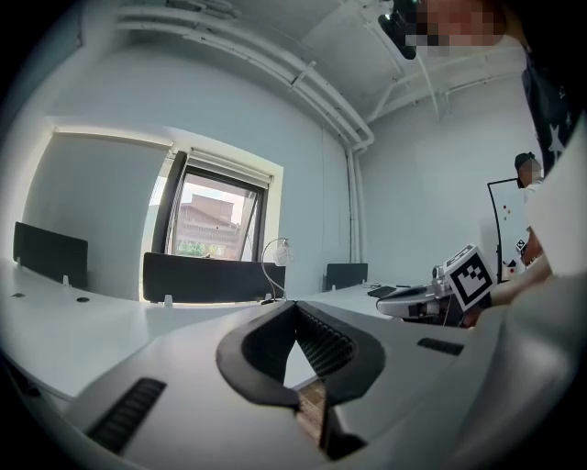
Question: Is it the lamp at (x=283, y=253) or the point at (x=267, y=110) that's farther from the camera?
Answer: point at (x=267, y=110)

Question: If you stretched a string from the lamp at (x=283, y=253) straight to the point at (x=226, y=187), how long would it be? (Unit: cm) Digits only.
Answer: 78.0

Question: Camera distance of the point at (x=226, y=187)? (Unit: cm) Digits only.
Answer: 104.9

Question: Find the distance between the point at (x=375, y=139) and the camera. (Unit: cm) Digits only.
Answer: 175.6

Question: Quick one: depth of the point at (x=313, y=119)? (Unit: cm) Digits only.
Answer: 143.4

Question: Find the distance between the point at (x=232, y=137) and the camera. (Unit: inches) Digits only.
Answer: 31.6

